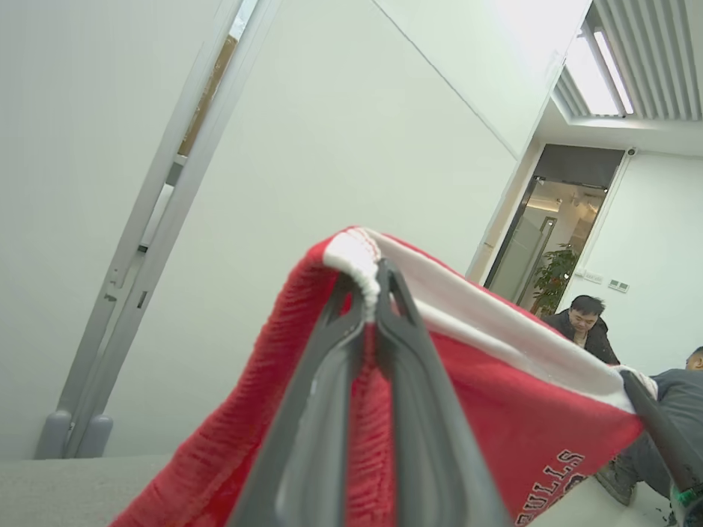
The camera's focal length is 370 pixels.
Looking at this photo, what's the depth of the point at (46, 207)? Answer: 57.6 centimetres
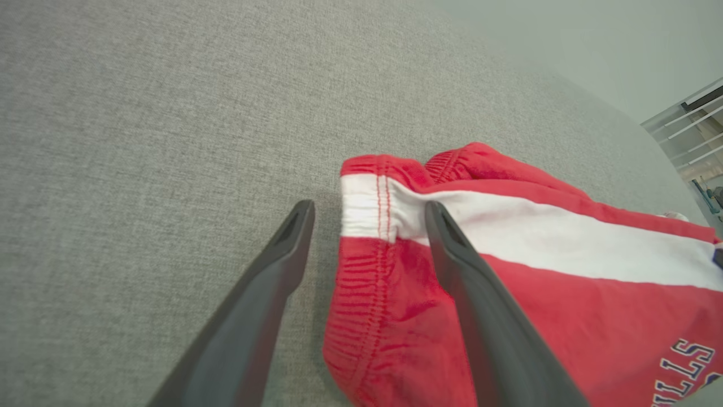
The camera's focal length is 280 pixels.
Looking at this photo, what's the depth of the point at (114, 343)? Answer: 9.6 centimetres
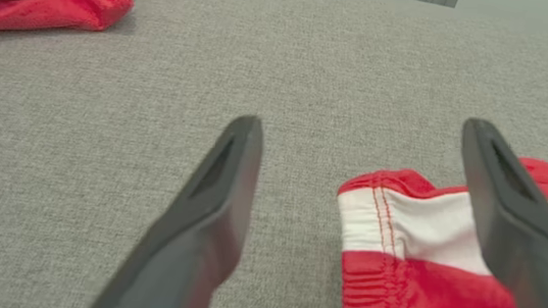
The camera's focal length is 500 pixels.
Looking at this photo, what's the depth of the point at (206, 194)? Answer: 8.9 centimetres
